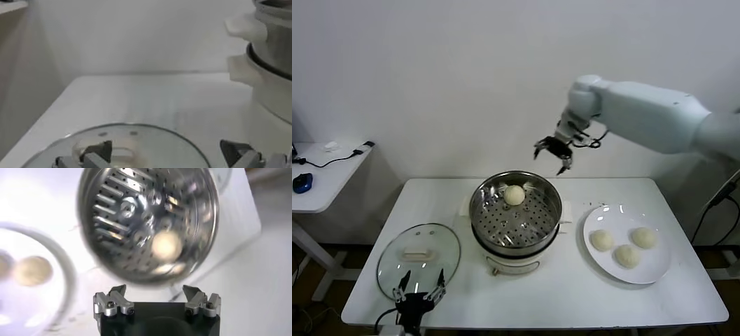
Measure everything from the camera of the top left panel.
Report the depth value at the spot at pixel [161, 3].
25.8 inches
Is the spot at pixel [286, 139] in front of the spot at pixel [230, 15], as seen from the camera?
yes
Depth comparison between the spot at pixel [179, 114] and the spot at pixel [135, 49]: which is farther?
the spot at pixel [135, 49]
Tell me how far into the scene the spot at pixel [102, 80] sits, measured from the camera.
27.8 inches
In the actual world, the spot at pixel [286, 139] is how far from the spot at pixel [230, 15]?
15.7 inches
